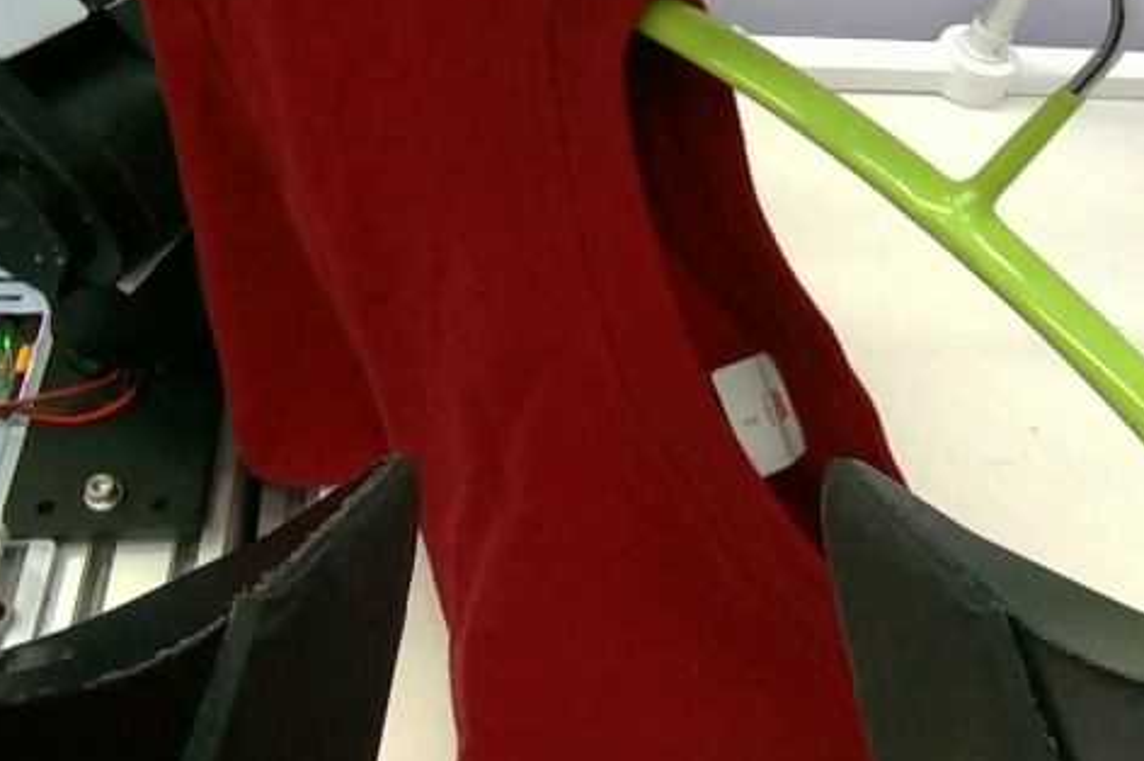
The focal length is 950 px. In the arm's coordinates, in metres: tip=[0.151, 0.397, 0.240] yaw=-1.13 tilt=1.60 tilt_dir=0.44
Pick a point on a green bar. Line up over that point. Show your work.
Green bar: pixel (951, 209)
Spot straight below the gripper: (543, 741)
Gap right in the image ≈ 0.043 m
Gap up in the image ≈ 0.026 m
Image right, in the arm's axes = (cos(yaw), sin(yaw)) = (cos(-1.13), sin(-1.13)) = (0.427, -0.904)
Image up, in the arm's axes = (-sin(yaw), cos(yaw)) = (0.904, 0.427)
Move = gap right × image right + gap up × image up = 0.043 × (0.427, -0.904) + 0.026 × (0.904, 0.427) = (0.042, -0.028) m
New position = tip + move = (0.151, 0.397) + (0.042, -0.028) = (0.193, 0.369) m
Distance to move = √(0.042² + (-0.028)²) = 0.050 m
Already lined up (within 0.02 m)? 0.050 ≥ 0.02, so no
